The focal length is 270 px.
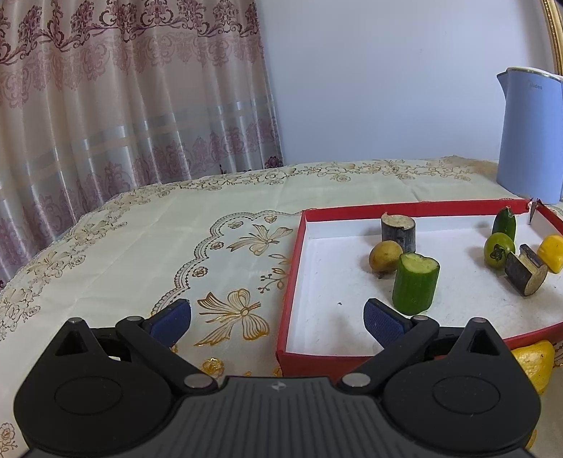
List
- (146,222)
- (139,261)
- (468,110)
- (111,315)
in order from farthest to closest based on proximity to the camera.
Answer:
(468,110), (146,222), (139,261), (111,315)

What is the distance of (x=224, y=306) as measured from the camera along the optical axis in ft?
0.727

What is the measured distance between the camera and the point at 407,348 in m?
0.071

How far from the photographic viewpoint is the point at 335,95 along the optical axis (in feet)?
3.485

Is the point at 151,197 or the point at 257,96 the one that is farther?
the point at 257,96

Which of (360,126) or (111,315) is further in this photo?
(360,126)

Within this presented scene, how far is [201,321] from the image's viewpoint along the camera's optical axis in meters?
0.209

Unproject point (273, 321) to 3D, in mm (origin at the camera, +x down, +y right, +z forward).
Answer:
(71, -6, 201)

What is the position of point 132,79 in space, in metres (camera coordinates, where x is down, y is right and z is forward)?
(-0.507, -0.498, 0.708)

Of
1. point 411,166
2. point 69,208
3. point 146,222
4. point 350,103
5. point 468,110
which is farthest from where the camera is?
point 350,103

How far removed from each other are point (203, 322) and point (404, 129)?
1.099m

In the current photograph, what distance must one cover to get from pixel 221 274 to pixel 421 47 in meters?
1.105

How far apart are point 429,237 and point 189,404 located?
28.2 centimetres

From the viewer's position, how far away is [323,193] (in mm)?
414

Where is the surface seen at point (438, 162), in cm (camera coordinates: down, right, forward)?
(-15.0, 34.8, 51.5)

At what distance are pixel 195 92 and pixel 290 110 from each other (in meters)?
0.476

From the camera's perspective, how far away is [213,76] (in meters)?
0.960

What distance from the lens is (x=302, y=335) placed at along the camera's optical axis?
0.597 ft

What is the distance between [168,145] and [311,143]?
2.156ft

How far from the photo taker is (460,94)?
0.799 metres

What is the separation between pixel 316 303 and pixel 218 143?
1008 mm

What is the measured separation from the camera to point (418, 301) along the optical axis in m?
0.174

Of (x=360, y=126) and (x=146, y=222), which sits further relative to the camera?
(x=360, y=126)
